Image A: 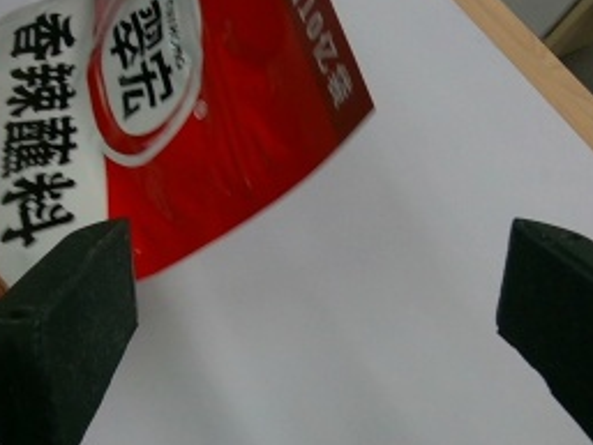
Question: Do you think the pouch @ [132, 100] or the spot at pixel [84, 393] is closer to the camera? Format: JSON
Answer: {"answer": "spot at pixel [84, 393]"}

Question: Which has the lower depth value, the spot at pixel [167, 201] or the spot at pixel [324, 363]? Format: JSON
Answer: {"answer": "spot at pixel [167, 201]"}

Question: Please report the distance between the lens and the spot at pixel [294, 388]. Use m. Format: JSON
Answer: {"answer_m": 0.227}

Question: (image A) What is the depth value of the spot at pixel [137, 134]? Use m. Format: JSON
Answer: {"answer_m": 0.161}

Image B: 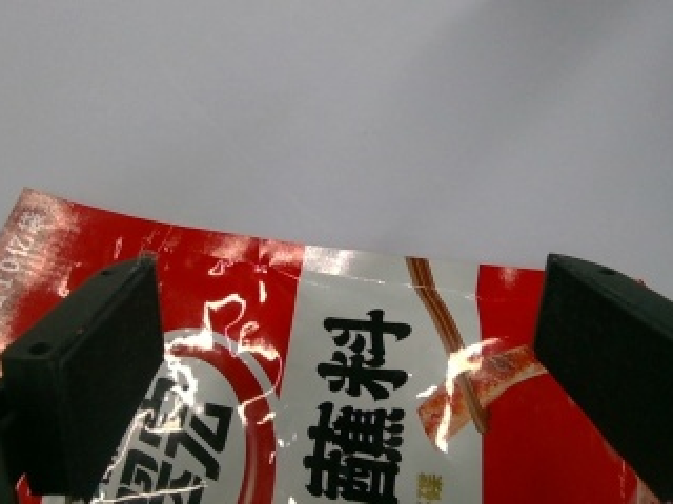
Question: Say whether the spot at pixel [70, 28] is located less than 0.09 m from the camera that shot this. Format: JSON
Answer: {"answer": false}

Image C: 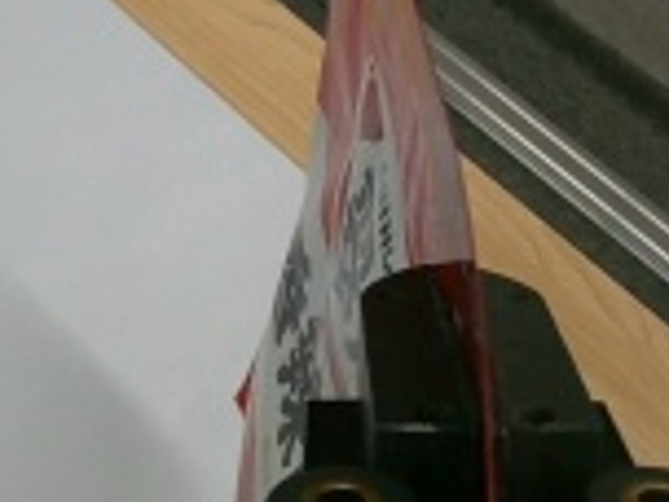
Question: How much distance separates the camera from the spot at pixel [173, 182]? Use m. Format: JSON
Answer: {"answer_m": 0.445}

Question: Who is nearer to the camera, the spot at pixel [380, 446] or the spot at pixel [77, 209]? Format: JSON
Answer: {"answer": "spot at pixel [380, 446]"}

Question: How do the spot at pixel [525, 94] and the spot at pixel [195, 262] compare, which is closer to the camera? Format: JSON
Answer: {"answer": "spot at pixel [195, 262]"}

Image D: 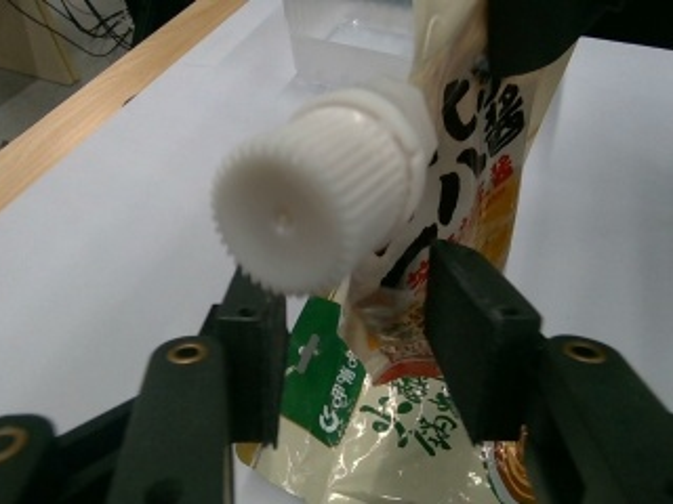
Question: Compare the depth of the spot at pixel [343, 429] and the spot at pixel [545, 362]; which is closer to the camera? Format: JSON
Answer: {"answer": "spot at pixel [545, 362]"}

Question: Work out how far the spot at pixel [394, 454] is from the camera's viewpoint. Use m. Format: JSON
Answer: {"answer_m": 0.225}

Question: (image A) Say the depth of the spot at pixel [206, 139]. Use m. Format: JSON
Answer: {"answer_m": 0.142}

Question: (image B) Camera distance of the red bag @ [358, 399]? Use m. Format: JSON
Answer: {"answer_m": 0.133}

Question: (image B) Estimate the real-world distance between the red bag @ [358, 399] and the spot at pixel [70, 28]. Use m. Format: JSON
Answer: {"answer_m": 0.224}

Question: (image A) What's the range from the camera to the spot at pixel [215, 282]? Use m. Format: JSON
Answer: {"answer_m": 0.239}

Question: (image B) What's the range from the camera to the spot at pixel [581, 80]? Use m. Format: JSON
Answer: {"answer_m": 0.207}

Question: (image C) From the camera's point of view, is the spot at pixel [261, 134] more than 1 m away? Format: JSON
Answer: {"answer": false}

